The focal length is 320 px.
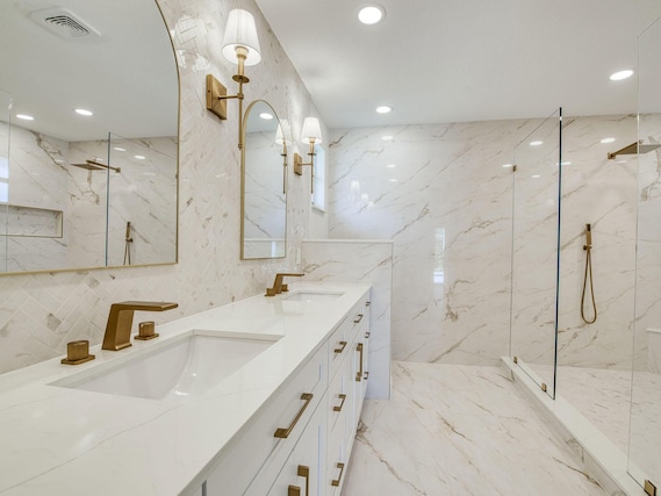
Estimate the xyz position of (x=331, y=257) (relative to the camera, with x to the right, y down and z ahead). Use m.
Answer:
(0.01, 0.08, 2.61)

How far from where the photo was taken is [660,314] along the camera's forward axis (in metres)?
1.54

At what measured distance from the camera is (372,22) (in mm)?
1858

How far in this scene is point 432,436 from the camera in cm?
202

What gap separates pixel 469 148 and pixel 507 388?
7.65 ft

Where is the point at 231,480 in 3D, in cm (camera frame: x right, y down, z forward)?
(-15, 35, 48)

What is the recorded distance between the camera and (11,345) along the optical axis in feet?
2.26

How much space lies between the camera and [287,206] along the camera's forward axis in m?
2.32

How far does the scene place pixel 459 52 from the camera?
2126 millimetres

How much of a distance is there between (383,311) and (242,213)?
1430mm

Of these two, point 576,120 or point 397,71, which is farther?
point 576,120

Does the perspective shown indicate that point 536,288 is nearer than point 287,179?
No

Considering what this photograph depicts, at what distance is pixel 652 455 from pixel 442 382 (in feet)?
4.96

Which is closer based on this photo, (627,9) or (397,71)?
(627,9)

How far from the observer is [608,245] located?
3.02 meters

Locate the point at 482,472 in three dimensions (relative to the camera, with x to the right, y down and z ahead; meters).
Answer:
(0.83, 1.21, 1.70)

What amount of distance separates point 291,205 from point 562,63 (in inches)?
85.9

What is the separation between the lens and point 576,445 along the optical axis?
6.06 feet

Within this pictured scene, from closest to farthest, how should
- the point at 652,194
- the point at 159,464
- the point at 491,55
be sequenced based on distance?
the point at 159,464 → the point at 652,194 → the point at 491,55

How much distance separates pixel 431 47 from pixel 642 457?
253 cm

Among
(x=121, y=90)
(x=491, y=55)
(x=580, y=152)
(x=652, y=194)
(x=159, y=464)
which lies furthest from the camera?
(x=580, y=152)

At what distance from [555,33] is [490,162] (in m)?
1.42

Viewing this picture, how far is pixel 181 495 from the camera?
1.13ft
